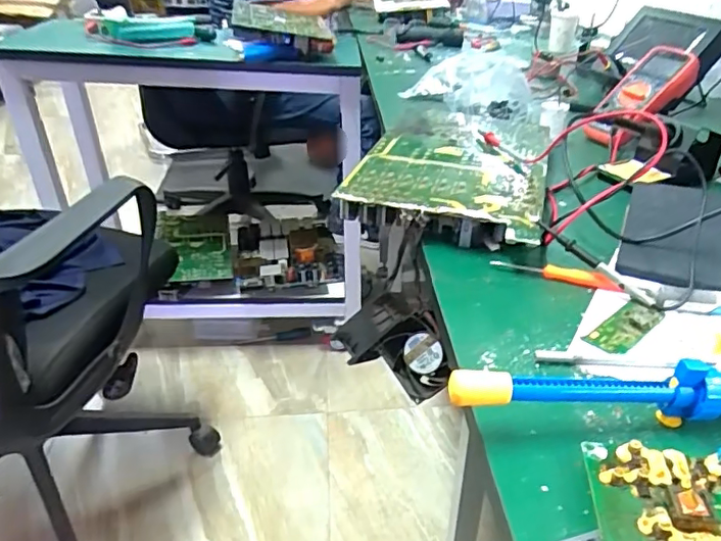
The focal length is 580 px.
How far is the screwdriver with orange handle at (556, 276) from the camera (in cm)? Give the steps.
Edge pixels: (490, 260), (619, 286)
True size ≈ 11.6 cm
Size in pixels = √((619 - 490)² + (286 - 260)²) = 132 px
Distance from the camera = focal length · true size / size in pixels = 580 · 11.6 / 132 = 51.0 cm
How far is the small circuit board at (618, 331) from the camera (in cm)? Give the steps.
Edge pixels: (582, 339), (664, 315)
True size ≈ 6.6 cm
Size in pixels = √((664 - 582)² + (339 - 315)²) = 85 px
Distance from the camera = focal length · true size / size in pixels = 580 · 6.6 / 85 = 45.0 cm
